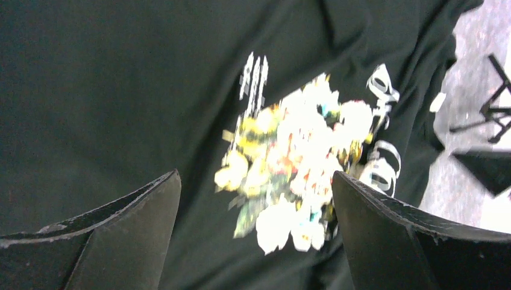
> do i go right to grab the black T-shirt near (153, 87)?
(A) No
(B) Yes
(A) No
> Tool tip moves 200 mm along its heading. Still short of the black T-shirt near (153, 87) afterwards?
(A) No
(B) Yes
(A) No
